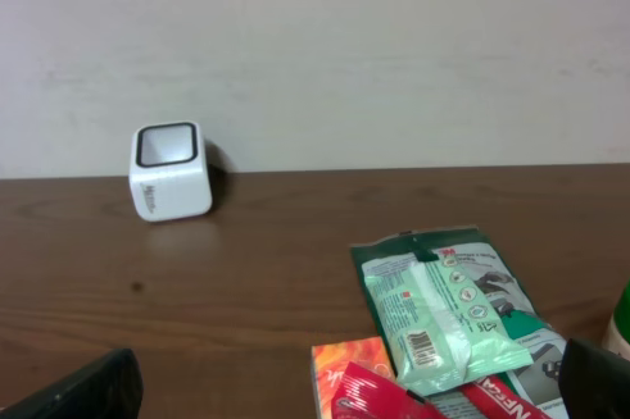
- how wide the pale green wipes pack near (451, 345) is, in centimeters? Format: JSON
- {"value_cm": 7}
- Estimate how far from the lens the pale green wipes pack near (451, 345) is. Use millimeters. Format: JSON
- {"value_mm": 259}
